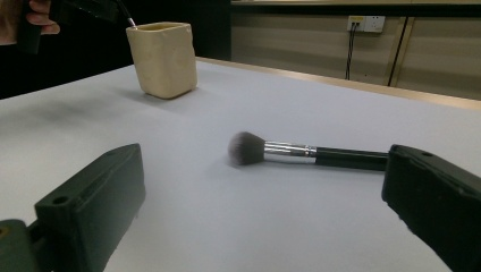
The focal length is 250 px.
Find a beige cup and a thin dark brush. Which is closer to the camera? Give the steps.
Beige cup: pixel (159, 40), depth ≈ 35.5 cm
Thin dark brush: pixel (246, 145), depth ≈ 24.1 cm
Comparison: 24.1 < 35.5
Answer: thin dark brush
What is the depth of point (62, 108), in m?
0.40
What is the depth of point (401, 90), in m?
0.45
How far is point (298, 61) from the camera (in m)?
1.53
